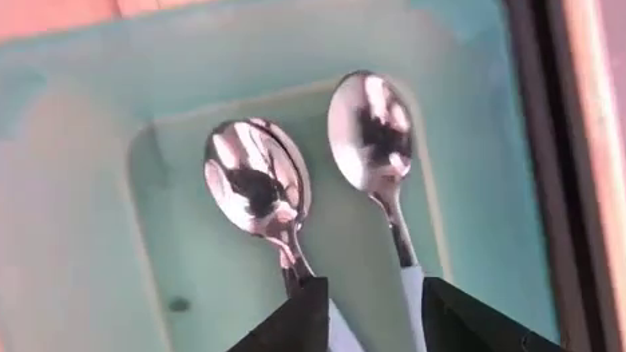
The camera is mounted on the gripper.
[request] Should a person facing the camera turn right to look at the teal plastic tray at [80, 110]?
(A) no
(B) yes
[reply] B
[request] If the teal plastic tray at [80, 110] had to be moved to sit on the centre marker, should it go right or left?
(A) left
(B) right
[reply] B
